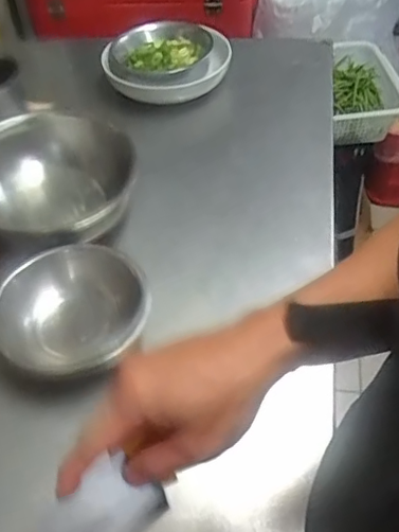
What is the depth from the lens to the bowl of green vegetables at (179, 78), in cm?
100.3
